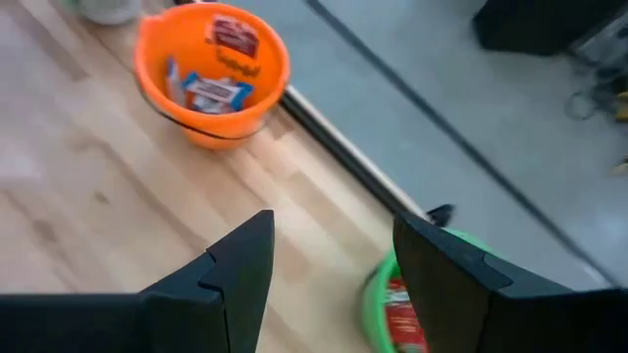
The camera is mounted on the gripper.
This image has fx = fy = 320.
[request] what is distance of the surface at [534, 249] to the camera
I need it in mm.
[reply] 1565 mm
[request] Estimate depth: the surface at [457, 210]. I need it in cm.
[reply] 154.2 cm
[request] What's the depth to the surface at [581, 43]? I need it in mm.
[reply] 2246 mm
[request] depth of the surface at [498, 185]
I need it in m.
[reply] 1.669 m
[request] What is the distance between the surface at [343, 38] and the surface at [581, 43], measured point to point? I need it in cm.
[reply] 179.3 cm
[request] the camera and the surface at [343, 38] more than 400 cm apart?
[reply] no
